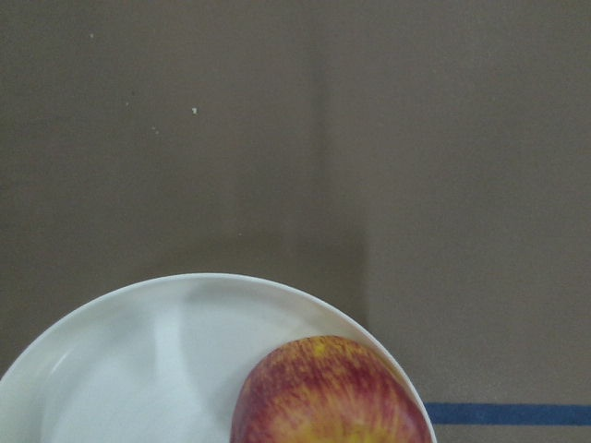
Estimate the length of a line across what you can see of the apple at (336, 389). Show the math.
Actual size ≈ 5.7 cm
Edges: (241, 389), (404, 389)
Size in pixels = 404 − 241 = 163 px
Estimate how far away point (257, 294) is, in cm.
17.2
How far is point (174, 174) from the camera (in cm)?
17.8
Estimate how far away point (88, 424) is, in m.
0.176
